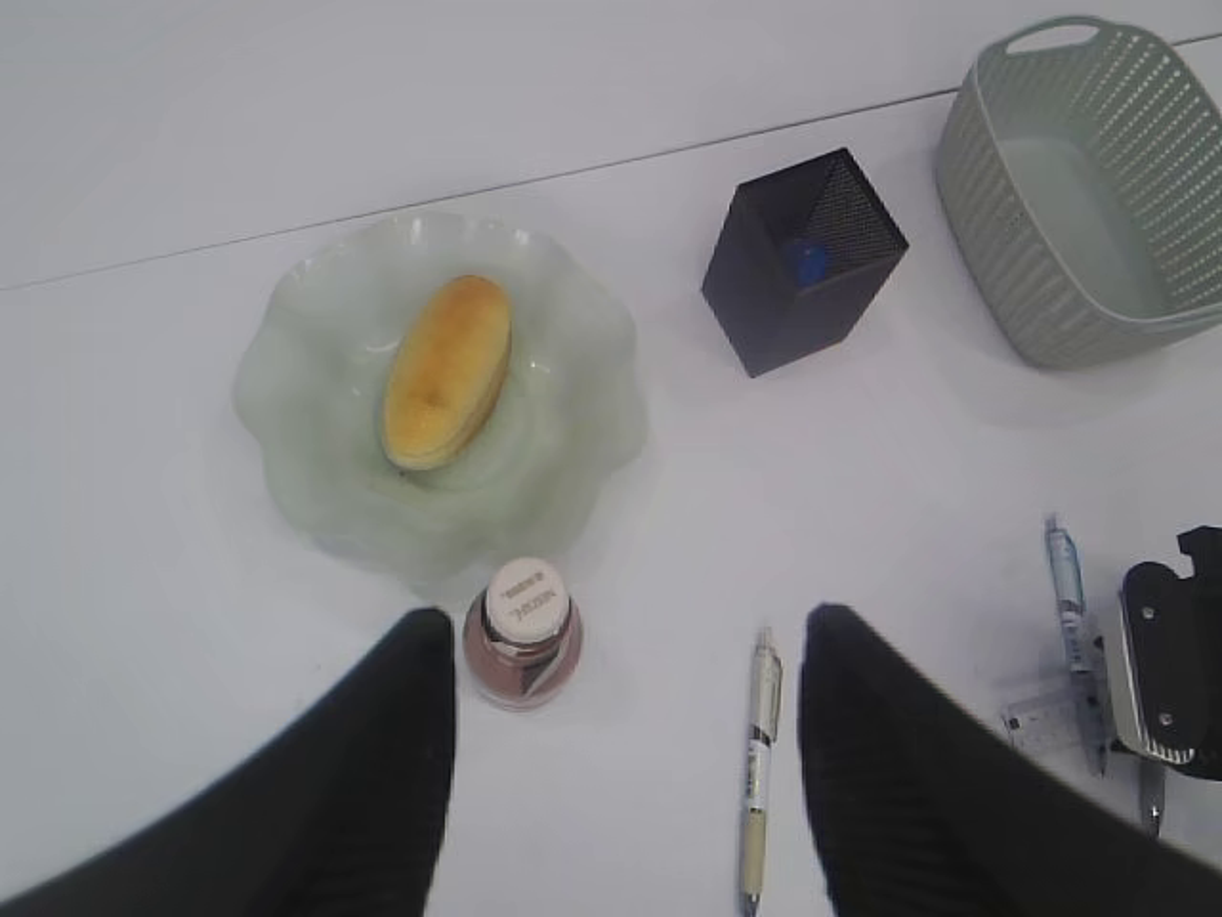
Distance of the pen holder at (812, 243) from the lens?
0.575 m

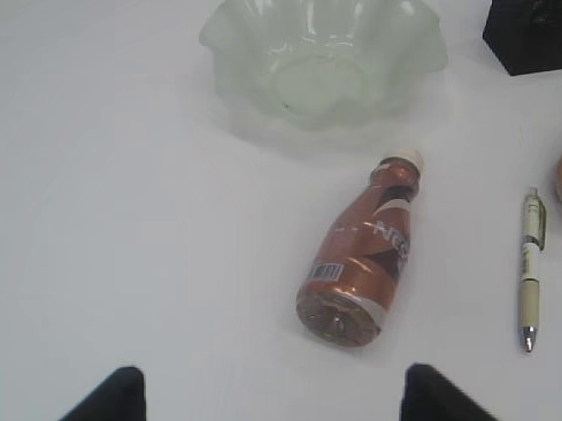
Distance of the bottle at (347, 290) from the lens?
0.342 m

